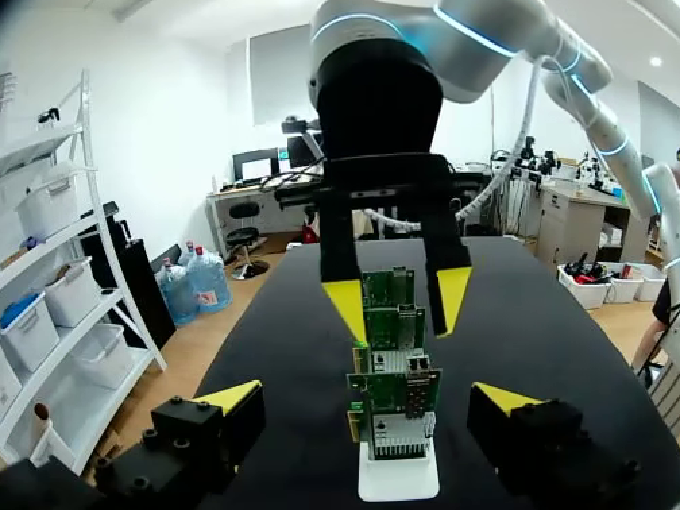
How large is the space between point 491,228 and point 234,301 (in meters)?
2.52

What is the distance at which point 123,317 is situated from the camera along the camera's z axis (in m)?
1.27

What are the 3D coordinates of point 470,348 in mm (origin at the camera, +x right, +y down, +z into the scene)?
(195, 139, 377)

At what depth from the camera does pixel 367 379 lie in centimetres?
17.4

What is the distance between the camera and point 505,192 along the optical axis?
2409 millimetres

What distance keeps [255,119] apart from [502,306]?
10.781 ft

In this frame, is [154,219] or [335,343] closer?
[335,343]

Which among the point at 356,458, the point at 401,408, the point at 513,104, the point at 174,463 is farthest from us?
the point at 513,104

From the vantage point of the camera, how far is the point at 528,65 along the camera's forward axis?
7.051 feet

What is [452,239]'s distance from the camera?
17.1cm

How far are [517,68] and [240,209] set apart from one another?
3351mm

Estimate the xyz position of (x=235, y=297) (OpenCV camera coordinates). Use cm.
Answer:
(-83.5, 32.1, 213.3)

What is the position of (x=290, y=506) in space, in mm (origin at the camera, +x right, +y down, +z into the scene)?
(-56, 244, 194)

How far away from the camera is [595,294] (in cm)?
134.9

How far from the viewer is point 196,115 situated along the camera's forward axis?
2.40 metres

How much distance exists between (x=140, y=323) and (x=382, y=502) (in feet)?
5.32

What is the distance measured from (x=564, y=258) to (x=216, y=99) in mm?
3697

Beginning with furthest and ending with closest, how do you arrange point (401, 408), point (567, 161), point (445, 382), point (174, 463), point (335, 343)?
point (567, 161)
point (335, 343)
point (445, 382)
point (401, 408)
point (174, 463)

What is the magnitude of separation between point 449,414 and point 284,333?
0.979ft

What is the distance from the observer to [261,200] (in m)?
3.16

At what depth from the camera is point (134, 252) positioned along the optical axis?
144.9cm

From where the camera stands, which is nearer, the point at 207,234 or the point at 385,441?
the point at 385,441

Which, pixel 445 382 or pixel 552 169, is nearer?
pixel 445 382
